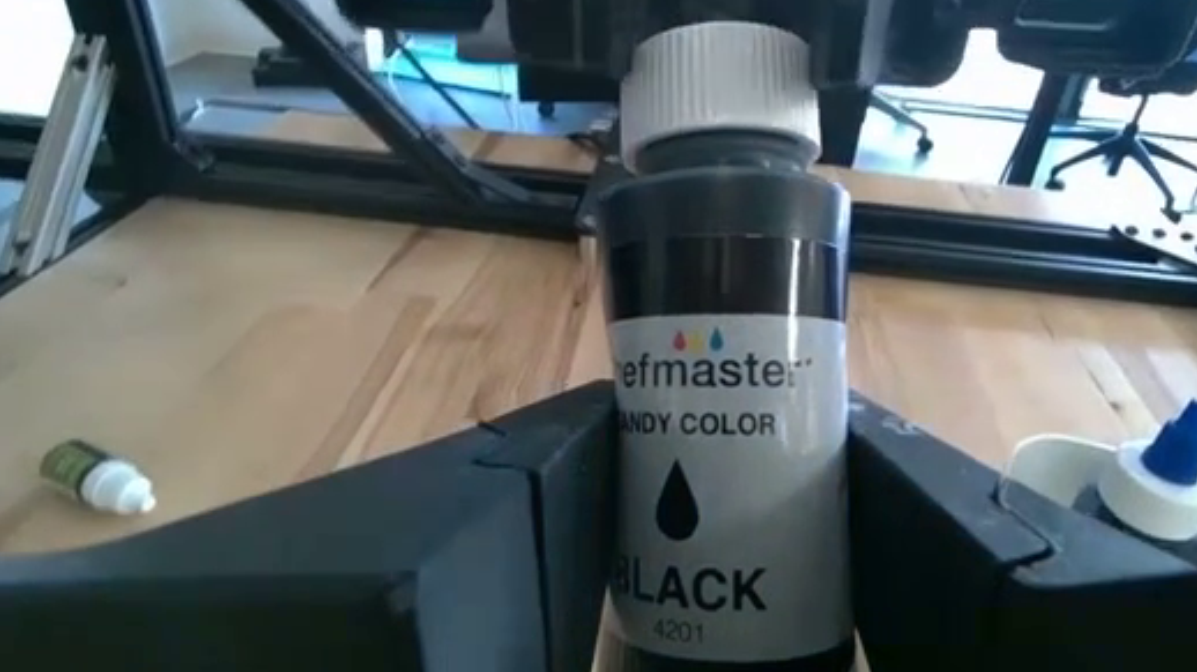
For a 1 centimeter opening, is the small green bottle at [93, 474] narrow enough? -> no
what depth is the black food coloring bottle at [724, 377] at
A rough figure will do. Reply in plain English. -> 9 centimeters.
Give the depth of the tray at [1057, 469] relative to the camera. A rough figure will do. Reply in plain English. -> 25 centimeters or so.
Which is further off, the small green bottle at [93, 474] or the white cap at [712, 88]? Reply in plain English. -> It's the small green bottle.
